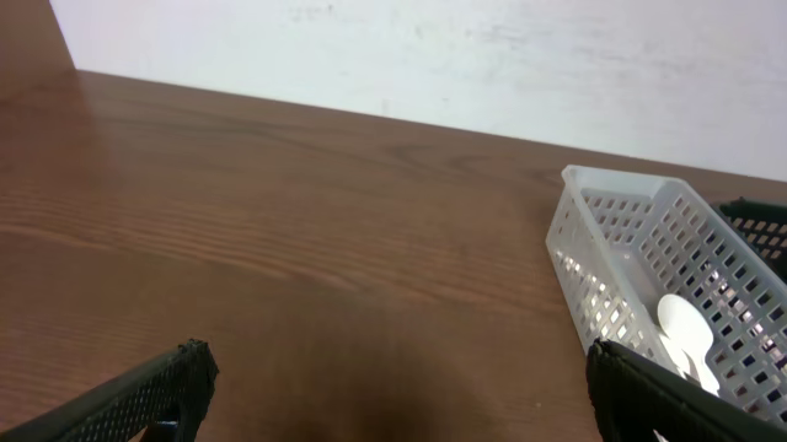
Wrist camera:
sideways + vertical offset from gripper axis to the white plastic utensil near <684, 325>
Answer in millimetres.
right by 245 millimetres, down by 155 millimetres
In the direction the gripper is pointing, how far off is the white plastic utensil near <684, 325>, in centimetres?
19.2 centimetres
